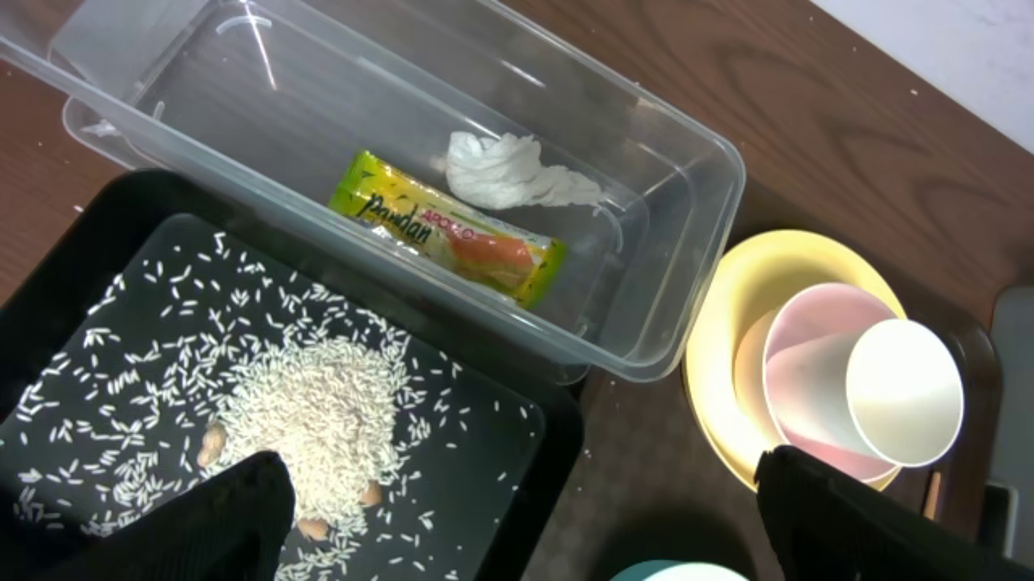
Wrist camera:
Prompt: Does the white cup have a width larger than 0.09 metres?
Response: no

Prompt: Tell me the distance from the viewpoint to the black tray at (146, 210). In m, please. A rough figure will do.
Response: 0.28

